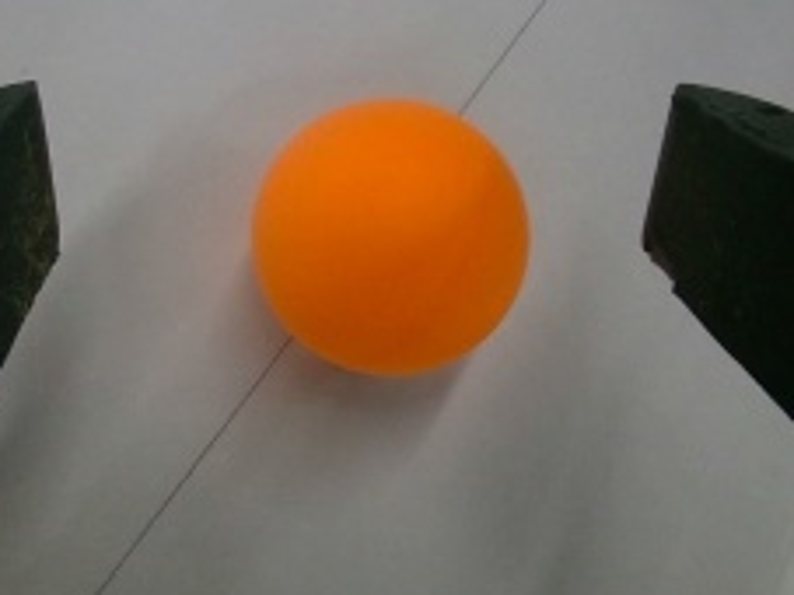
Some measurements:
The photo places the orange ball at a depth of 9.5 cm.
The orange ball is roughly 3.8 cm across.
